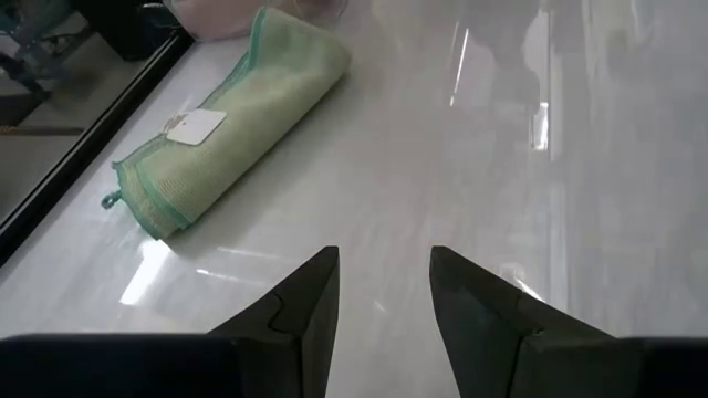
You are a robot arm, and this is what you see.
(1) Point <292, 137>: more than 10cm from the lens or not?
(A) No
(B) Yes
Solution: (B) Yes
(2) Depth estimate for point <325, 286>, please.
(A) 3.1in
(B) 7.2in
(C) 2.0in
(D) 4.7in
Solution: (A) 3.1in
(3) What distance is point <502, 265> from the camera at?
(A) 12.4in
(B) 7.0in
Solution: (B) 7.0in
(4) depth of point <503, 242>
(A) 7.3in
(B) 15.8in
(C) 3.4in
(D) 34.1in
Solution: (A) 7.3in
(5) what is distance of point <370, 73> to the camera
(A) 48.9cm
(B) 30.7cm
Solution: (B) 30.7cm
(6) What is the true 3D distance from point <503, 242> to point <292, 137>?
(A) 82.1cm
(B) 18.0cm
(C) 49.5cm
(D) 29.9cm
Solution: (B) 18.0cm
